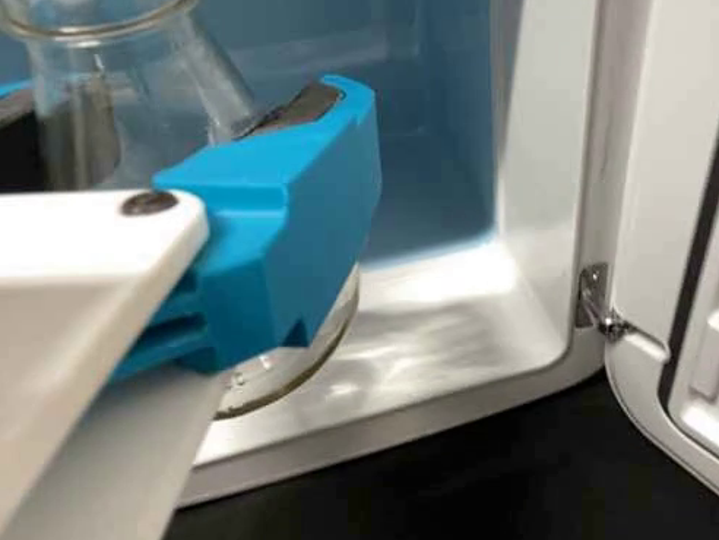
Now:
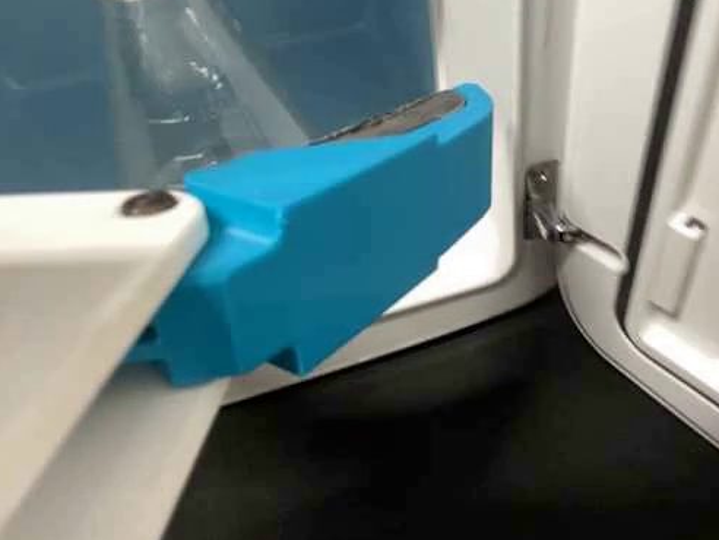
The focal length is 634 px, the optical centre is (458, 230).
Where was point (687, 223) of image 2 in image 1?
out of view
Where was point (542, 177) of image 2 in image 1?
[594, 276]
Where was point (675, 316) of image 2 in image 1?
[713, 401]
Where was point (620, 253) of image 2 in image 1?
[663, 345]
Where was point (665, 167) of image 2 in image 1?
[705, 275]
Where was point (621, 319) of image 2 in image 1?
[664, 402]
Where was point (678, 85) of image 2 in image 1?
[716, 213]
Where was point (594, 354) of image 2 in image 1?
[635, 433]
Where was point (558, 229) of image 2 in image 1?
[608, 321]
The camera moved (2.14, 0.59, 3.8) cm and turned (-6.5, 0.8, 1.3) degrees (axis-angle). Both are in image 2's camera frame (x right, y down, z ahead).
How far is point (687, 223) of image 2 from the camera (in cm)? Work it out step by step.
Same point in image 1: out of view, so can't triangulate
Estimated depth ≈ 17.6 cm
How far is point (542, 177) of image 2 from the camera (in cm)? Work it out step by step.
Same point in image 1: (594, 276)
Lens distortion: small
With the camera's turn undone = (594, 276) rotated by (6.5, -0.8, -1.3) degrees = (585, 201)
Shift in x = 585 - 542 = 43 px
Pixels from centre = 585 - 458 = 127 px
Depth = (focal length · move right - pixels from centre · move ahead) / shift = (634 · 2.14 - 127 · 3.8) / 43 = (1356.76 - 482.6) / 43 = 874.16 / 43 = 20.3 cm
